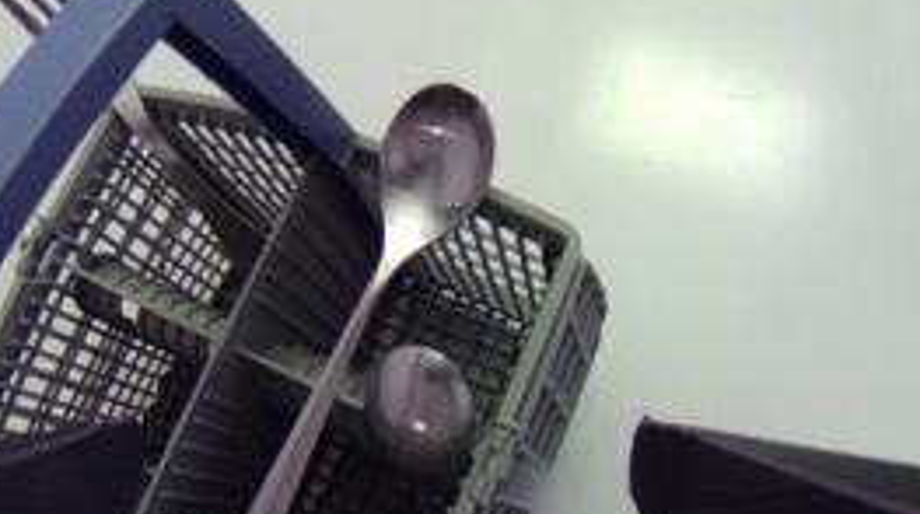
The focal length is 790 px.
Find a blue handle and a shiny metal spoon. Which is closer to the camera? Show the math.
Blue handle: pixel (152, 1), depth: about 12.6 cm
Shiny metal spoon: pixel (414, 389), depth: about 18.0 cm
Compare the depths: 12.6 < 18.0
Closer: blue handle
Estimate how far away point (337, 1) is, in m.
0.379
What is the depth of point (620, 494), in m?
0.271
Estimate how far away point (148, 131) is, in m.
0.234
